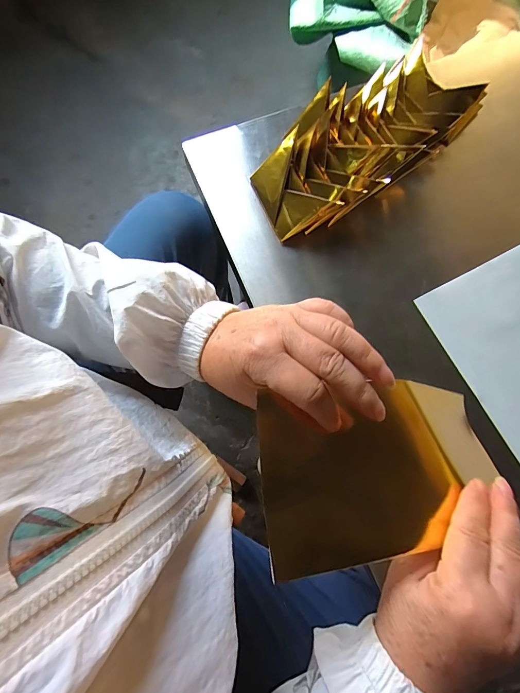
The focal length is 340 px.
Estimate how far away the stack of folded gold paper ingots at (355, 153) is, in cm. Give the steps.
Endpoints: (272, 227), (487, 84)
Real size ≈ 29.7 cm
Apparent size = sqrt((487 - 272)^2 + (227 - 84)^2) = 258 px
Distance = focal length * real size / apparent size = 340 * 29.7 / 258 = 39.1 cm
